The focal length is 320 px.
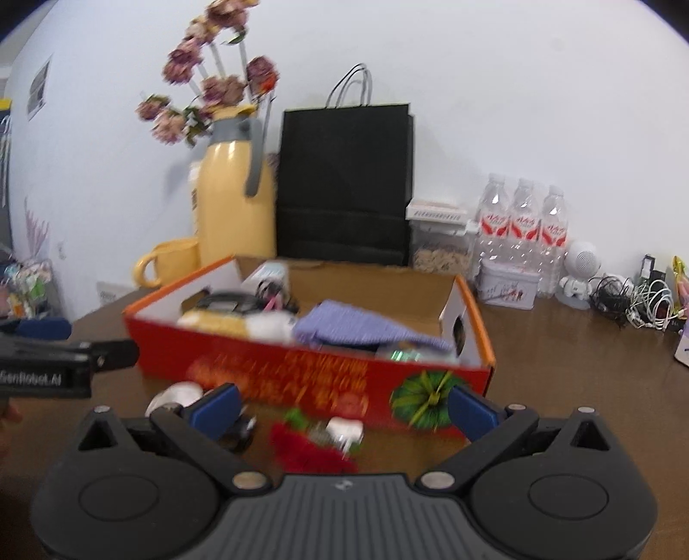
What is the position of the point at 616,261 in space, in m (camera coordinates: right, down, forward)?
(0.600, -0.109, 0.510)

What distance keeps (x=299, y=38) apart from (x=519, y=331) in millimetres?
761

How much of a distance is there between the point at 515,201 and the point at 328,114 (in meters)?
0.393

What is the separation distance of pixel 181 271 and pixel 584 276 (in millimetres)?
764

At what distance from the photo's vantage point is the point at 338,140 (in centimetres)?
51.9

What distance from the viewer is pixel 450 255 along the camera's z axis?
0.512 meters

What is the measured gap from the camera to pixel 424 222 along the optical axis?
19.32 inches

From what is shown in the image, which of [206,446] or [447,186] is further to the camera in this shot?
[447,186]

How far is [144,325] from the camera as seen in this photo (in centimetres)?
25.1

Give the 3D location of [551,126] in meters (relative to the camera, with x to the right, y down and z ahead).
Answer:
(0.417, -0.372, 0.465)

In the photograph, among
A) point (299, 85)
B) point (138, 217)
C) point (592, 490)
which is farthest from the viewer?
point (138, 217)

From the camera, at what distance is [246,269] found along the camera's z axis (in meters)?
0.461

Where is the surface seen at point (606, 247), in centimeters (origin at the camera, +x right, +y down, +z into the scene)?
(56.4, -13.7, 51.1)

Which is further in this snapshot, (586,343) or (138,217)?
(138,217)

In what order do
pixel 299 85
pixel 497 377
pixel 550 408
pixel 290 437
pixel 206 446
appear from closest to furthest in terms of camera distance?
pixel 206 446 < pixel 290 437 < pixel 550 408 < pixel 497 377 < pixel 299 85

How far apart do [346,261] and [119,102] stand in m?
1.019

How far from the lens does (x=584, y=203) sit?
49.9 cm

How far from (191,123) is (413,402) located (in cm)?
67.0

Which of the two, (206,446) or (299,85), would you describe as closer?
(206,446)

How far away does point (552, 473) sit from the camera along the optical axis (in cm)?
5.0

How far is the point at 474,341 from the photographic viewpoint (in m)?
0.255

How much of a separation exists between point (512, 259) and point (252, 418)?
53.3cm

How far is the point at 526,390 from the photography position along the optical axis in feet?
0.941
